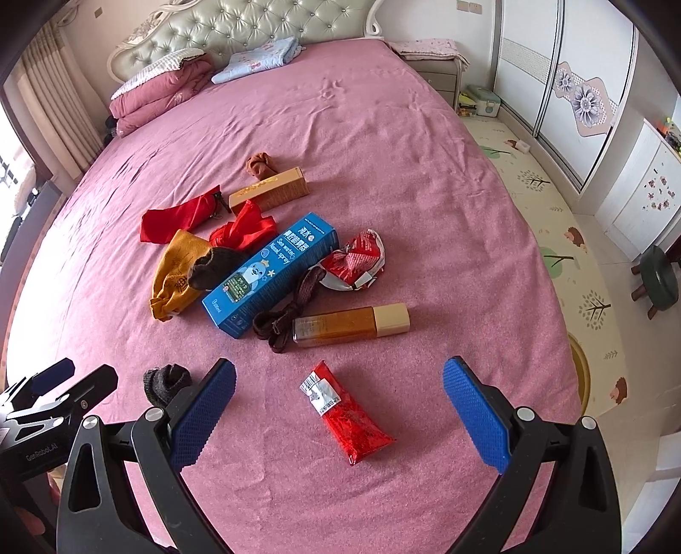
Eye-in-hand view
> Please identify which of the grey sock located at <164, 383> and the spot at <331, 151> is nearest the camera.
grey sock located at <164, 383>
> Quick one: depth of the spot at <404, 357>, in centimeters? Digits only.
26.1
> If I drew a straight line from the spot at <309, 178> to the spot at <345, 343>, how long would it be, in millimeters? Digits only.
291
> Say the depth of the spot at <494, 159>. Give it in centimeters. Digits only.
115.9
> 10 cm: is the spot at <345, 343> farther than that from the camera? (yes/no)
Yes
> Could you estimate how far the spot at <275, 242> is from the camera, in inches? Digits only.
11.9
